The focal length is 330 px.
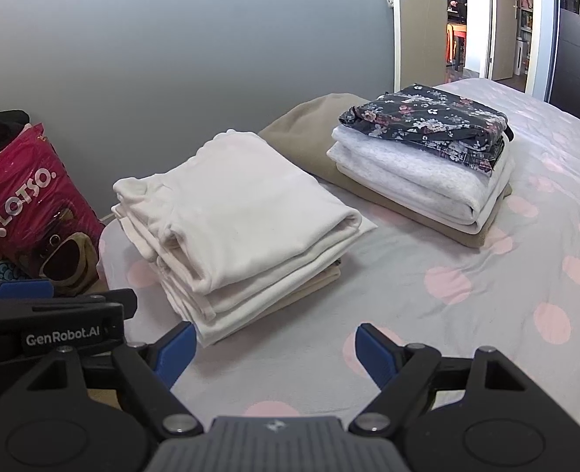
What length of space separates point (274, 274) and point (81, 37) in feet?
4.121

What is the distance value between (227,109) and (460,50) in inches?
130.26

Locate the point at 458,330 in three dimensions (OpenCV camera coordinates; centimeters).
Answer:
(22.1, 12.0, 37.5)

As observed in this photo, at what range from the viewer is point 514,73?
3.223m

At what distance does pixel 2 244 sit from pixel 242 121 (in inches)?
48.52

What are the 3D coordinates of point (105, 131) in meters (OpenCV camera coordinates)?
(-0.766, -0.448, 1.174)

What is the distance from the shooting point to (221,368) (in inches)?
14.81

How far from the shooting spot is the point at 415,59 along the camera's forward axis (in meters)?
1.975

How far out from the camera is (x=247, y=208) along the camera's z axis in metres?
0.394

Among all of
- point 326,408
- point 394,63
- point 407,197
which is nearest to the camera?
point 326,408

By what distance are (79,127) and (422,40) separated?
2.204 meters

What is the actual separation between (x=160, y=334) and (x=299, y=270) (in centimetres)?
22.4

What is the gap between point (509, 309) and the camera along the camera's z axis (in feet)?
1.262

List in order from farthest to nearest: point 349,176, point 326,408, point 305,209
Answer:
1. point 349,176
2. point 305,209
3. point 326,408

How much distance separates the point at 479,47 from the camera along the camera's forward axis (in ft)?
9.146

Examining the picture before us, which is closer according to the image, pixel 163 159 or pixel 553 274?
pixel 553 274

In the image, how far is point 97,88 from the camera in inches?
41.71

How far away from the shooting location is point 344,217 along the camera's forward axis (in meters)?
0.401

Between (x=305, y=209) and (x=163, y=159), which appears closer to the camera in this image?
(x=305, y=209)

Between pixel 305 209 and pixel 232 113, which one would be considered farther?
pixel 232 113

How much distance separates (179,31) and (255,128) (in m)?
0.656

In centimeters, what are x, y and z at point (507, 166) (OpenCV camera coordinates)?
(43.2, -14.3, 53.7)

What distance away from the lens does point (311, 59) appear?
161.1 centimetres
